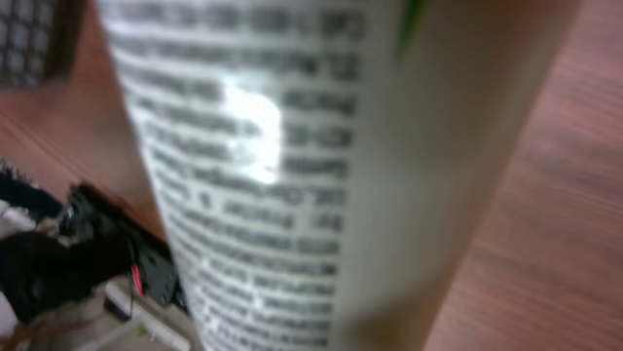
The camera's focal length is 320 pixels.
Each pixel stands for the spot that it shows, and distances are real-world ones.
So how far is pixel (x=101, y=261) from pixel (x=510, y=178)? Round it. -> 45 cm
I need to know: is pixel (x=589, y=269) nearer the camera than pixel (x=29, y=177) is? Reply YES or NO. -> YES
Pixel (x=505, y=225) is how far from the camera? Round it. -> 27 cm
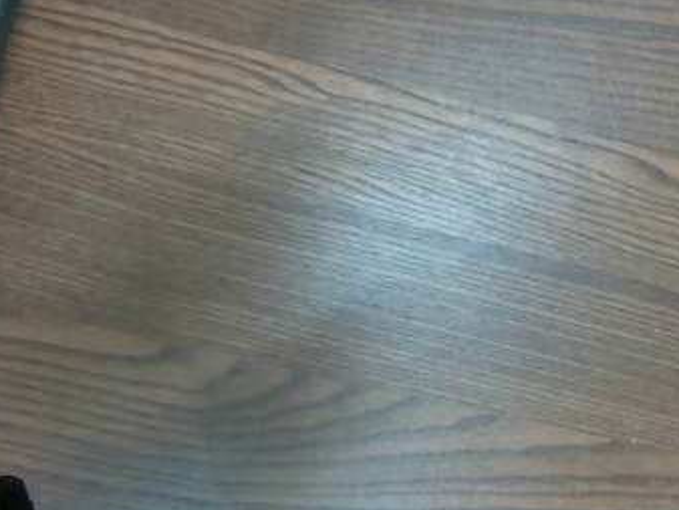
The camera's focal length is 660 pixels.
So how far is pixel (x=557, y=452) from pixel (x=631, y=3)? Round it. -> 25 cm
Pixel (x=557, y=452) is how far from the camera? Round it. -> 36 cm
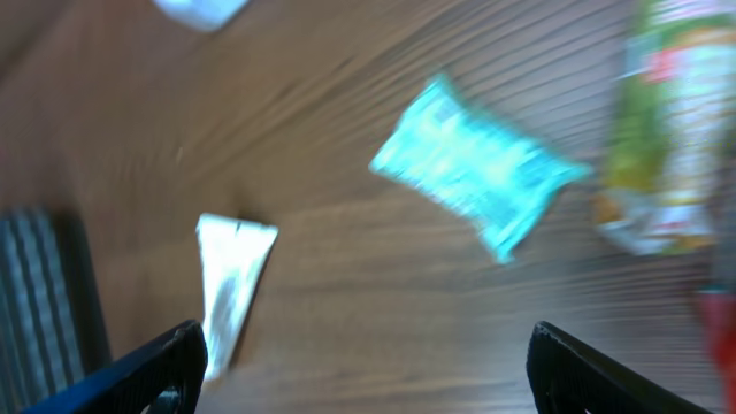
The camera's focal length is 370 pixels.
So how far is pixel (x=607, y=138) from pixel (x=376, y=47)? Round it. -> 18 cm
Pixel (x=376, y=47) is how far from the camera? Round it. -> 30 cm
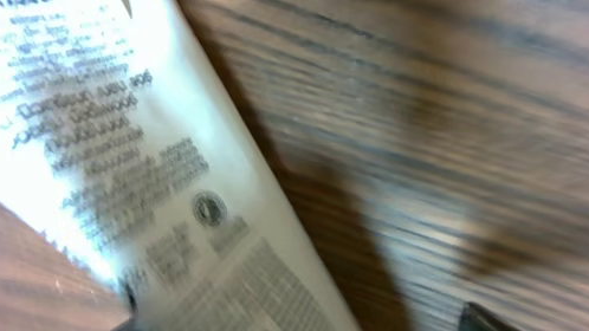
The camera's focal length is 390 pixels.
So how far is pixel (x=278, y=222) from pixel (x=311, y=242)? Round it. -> 2 cm
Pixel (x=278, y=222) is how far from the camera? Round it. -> 10 cm
